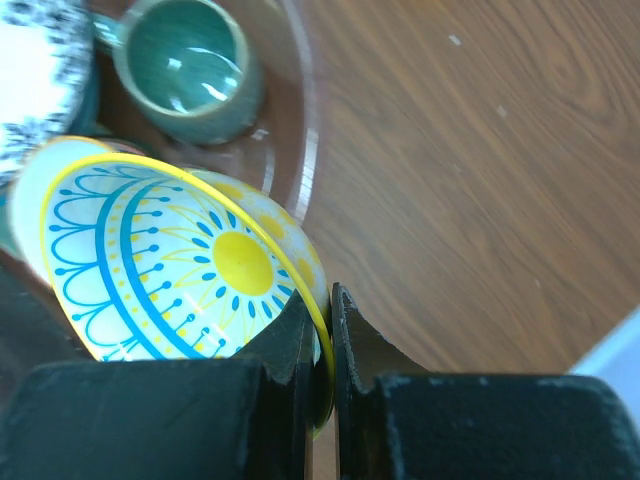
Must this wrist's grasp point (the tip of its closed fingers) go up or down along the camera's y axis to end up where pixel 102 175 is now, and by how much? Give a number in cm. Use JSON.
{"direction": "up", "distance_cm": 4.2}

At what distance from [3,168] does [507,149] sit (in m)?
0.440

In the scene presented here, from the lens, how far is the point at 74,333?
375 millimetres

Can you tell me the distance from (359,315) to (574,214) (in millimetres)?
398

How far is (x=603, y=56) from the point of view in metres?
0.404

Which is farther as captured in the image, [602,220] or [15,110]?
[602,220]

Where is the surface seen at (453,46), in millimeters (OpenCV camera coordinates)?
(126, -200, 391)

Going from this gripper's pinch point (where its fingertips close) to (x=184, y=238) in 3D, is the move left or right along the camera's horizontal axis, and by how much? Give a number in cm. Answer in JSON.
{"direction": "left", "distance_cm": 6.2}

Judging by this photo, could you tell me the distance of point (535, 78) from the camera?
0.400 m

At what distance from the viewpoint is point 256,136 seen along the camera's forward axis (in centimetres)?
38.0

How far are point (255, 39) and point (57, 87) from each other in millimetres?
175

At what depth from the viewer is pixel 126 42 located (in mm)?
284

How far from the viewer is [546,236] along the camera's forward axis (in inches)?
16.22

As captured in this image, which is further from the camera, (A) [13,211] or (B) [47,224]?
(A) [13,211]

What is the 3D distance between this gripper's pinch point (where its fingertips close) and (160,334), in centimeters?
8.3

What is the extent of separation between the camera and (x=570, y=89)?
404mm

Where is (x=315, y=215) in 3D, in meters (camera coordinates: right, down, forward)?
(-0.012, -0.030, 0.390)

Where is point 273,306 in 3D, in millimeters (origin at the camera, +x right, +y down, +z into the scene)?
(-25, 28, 181)

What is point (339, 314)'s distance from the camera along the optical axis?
110 millimetres

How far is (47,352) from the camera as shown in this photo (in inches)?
14.66

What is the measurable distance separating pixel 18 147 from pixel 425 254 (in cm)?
35.8

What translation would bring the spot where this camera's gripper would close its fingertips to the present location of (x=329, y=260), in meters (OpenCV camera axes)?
(0.003, -0.004, 0.245)

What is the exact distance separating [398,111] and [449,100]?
2.12 inches

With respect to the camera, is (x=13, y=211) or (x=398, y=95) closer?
(x=13, y=211)

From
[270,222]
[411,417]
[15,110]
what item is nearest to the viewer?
[411,417]

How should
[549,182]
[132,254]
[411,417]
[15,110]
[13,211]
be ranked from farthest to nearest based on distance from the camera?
[549,182] > [15,110] > [13,211] > [132,254] > [411,417]
